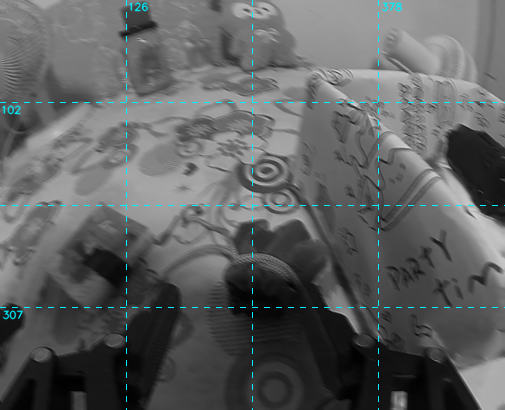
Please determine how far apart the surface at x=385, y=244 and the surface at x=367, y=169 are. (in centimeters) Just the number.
3.0
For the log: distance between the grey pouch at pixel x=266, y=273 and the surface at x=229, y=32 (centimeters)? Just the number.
51.1
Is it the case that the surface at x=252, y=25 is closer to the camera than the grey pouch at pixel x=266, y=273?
No
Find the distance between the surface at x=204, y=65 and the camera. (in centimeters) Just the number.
48.9
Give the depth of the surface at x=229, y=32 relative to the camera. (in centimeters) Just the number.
44.8
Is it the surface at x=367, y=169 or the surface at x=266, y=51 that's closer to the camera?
surface at x=367, y=169
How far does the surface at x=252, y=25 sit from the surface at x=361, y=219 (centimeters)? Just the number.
47.9
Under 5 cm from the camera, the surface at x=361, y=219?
No
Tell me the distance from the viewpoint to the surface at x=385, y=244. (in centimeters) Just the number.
9.1
